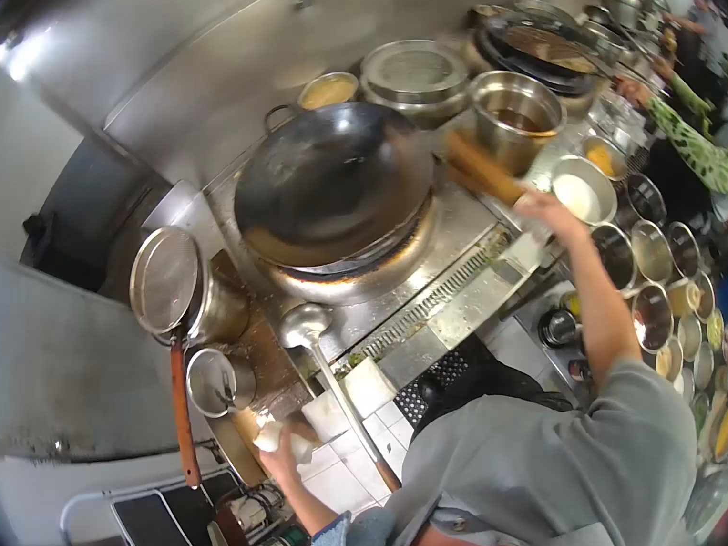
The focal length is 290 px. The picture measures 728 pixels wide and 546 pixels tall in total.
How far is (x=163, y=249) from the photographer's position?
570mm

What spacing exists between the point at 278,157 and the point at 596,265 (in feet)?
2.302

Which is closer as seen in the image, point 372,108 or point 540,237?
point 540,237

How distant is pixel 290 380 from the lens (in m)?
0.625

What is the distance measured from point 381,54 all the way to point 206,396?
1.060 m

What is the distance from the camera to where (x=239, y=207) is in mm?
600

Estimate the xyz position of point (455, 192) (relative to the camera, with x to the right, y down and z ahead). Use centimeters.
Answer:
(24.0, -21.1, 72.6)

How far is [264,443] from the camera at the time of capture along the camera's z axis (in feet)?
1.569

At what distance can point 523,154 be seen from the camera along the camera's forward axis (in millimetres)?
599

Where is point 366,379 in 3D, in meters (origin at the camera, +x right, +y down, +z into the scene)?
(0.005, 0.220, 0.578)

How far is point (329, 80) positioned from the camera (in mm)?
798

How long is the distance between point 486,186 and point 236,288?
63.8 cm

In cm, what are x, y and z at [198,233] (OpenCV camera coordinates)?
(-52.2, -12.5, 81.4)

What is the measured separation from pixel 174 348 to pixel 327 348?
14.38 inches

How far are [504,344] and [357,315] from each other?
2.602 ft

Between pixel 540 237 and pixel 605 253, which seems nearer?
pixel 540 237

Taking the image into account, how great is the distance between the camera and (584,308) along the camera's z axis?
34.5cm

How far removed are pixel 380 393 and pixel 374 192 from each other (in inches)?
18.02

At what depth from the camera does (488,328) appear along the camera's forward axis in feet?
4.153

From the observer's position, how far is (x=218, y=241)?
0.785 meters
